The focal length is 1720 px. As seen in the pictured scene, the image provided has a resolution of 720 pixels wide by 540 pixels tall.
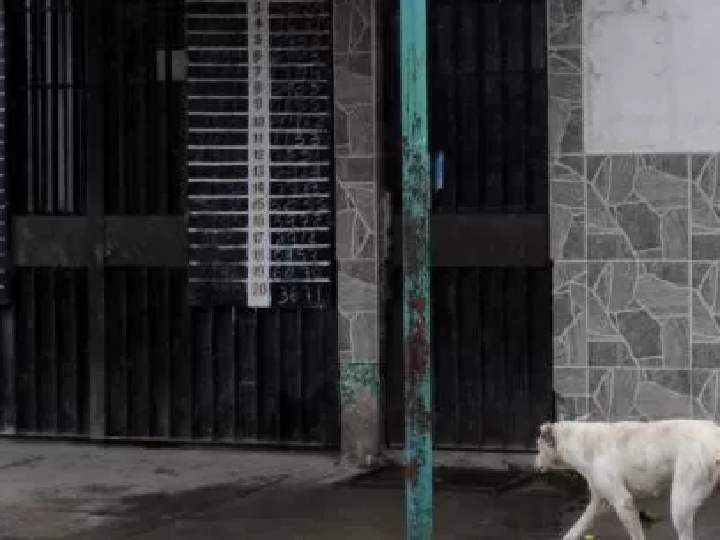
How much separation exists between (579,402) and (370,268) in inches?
55.0

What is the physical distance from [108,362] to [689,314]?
11.8 feet

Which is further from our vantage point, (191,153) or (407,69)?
(191,153)

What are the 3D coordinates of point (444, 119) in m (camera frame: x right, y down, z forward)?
(0.47, -0.83, 9.51)

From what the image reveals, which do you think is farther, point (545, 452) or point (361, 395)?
point (361, 395)

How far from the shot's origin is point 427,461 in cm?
652

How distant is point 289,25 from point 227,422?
233cm

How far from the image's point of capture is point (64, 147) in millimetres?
10562

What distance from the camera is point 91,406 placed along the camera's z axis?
34.5 ft

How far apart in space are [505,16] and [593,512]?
10.9 ft

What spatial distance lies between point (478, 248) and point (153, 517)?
226 cm

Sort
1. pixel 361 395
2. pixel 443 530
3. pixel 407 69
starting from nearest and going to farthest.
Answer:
pixel 407 69, pixel 443 530, pixel 361 395

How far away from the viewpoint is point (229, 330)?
10.1 metres

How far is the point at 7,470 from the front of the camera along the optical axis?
10051 mm

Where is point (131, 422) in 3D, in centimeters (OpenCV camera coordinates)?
(-135, 90, 1044)

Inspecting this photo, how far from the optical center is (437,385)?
9569 millimetres

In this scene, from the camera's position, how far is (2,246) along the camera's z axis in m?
10.6

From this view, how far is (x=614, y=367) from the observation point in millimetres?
9031

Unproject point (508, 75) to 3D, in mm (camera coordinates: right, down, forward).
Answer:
(812, -1067, 9360)

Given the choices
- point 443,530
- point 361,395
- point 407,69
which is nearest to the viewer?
point 407,69

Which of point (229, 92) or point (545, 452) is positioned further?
point (229, 92)

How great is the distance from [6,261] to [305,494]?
8.81ft

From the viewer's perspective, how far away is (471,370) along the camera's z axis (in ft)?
31.1
